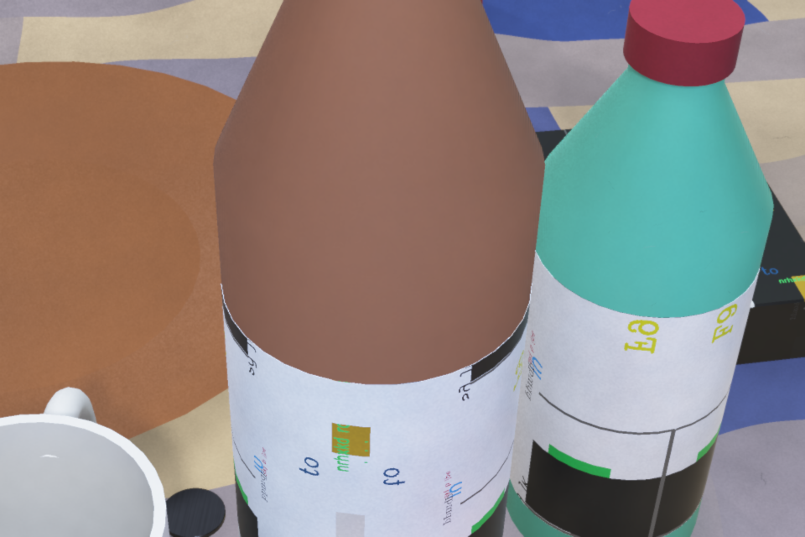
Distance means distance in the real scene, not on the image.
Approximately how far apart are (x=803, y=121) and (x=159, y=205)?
0.305 meters

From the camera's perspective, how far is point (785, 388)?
538 mm

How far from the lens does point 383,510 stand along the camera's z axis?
1.146ft

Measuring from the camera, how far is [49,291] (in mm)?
561

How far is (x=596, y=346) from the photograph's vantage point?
0.408 m

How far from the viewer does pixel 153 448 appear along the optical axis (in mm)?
505

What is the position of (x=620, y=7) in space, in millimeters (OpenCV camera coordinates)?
(115, -138, 753)

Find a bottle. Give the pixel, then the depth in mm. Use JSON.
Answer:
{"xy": [640, 287], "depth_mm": 389}

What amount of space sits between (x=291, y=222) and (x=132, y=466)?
117 mm

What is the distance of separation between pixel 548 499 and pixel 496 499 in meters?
0.086

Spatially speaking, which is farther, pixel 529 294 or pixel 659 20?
pixel 659 20

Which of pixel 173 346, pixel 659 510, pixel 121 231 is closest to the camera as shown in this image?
pixel 659 510

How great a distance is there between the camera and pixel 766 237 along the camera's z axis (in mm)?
402

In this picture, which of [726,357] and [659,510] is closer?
[726,357]

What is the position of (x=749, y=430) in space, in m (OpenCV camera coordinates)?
(0.127, 0.059, 0.520)

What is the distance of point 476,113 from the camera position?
0.297 meters

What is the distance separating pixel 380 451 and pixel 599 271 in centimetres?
9.2

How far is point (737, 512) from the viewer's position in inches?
19.32
